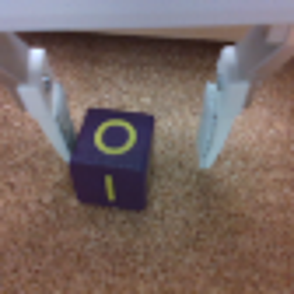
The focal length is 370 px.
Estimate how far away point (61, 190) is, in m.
0.19
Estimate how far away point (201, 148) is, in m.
0.20
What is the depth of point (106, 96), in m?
0.24
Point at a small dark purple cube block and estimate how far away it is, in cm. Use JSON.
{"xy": [110, 162], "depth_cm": 16.2}
